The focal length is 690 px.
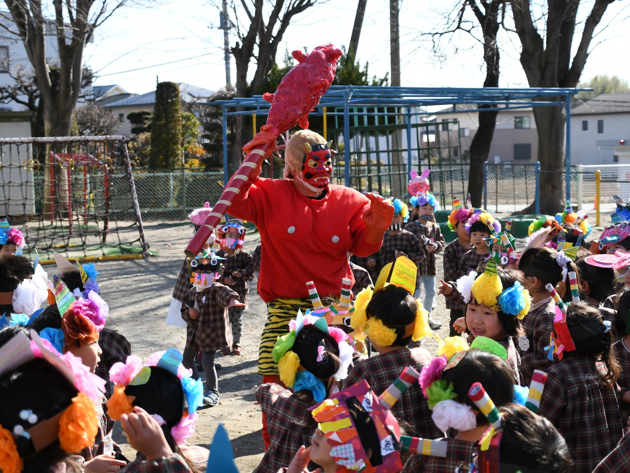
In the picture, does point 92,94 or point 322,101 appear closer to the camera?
point 322,101

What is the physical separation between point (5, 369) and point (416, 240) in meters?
5.34

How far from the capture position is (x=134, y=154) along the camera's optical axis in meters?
28.0

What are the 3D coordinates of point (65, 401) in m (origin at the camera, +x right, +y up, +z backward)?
(-0.73, -0.48, -2.05)

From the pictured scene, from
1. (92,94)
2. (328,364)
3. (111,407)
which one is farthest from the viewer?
(92,94)

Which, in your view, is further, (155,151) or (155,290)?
(155,151)

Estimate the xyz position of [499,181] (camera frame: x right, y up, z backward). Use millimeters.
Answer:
(7892, 2333, -29491)

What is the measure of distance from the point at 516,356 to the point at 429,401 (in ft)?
4.21

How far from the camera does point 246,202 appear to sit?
12.9 ft

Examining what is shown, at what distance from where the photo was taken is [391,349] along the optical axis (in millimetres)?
3238

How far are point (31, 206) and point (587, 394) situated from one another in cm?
1982

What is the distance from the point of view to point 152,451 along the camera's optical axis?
2.03 metres

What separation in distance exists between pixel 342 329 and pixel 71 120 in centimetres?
1857

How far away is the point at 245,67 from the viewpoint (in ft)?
67.8

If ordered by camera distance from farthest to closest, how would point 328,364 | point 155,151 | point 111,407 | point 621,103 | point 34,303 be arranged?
point 621,103
point 155,151
point 34,303
point 328,364
point 111,407

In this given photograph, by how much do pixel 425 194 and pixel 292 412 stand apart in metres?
5.35

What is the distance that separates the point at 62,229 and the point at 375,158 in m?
8.21

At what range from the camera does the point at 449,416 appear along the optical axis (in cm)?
220

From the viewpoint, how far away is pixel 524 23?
16.1 metres

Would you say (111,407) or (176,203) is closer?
(111,407)

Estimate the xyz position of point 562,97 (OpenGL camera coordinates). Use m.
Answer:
(5.61, 3.15, -15.60)

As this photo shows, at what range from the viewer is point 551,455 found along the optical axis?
2.02 meters

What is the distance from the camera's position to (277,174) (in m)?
20.6
